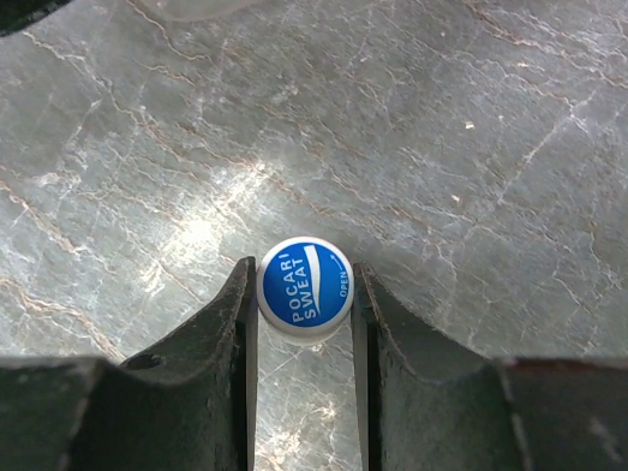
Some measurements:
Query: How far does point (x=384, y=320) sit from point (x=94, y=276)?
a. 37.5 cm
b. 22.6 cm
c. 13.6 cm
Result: c
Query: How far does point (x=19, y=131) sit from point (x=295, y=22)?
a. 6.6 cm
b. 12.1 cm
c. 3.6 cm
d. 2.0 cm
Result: b
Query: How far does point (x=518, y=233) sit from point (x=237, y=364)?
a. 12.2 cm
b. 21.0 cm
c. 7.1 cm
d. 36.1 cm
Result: a
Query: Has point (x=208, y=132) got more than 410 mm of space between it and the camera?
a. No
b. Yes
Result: a
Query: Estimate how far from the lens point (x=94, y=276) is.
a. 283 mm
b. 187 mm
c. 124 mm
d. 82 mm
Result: b
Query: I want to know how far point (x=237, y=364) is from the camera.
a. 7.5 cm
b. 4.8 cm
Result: a
